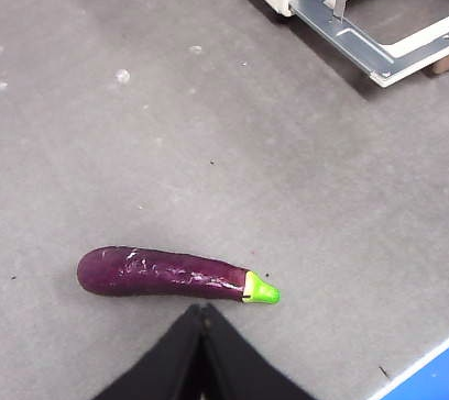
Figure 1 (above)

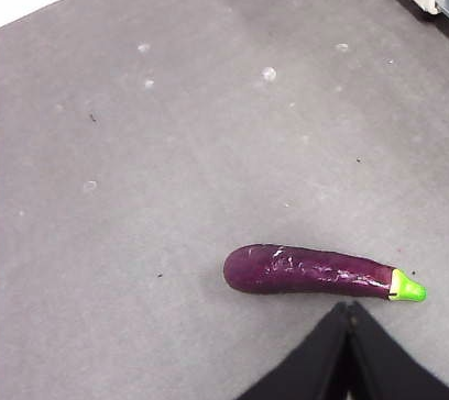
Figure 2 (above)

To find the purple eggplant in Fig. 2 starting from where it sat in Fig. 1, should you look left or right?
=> right
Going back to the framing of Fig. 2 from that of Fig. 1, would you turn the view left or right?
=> left
